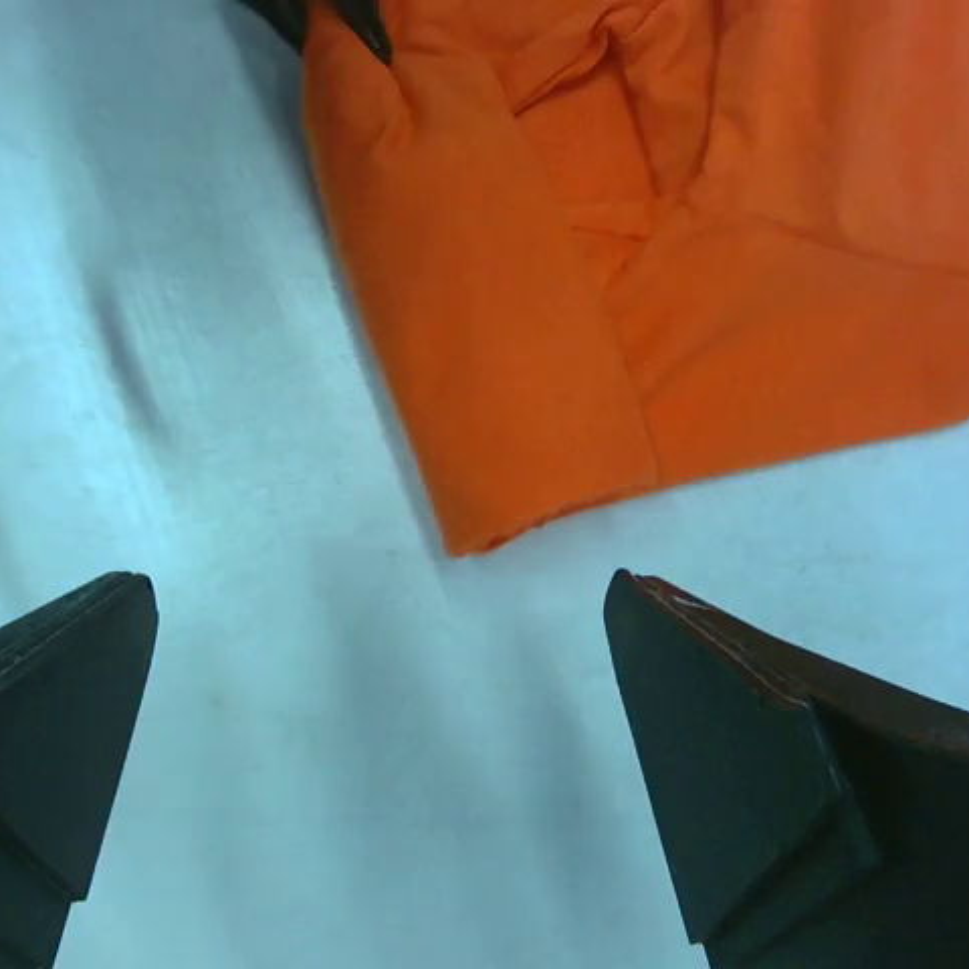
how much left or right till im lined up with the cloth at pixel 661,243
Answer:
Right: 8.5 cm
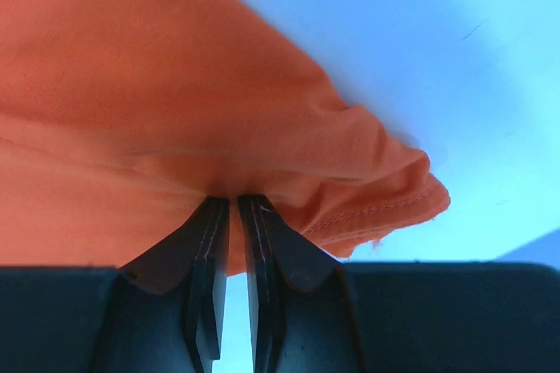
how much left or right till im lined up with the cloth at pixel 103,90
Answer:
Left: 3.3 cm
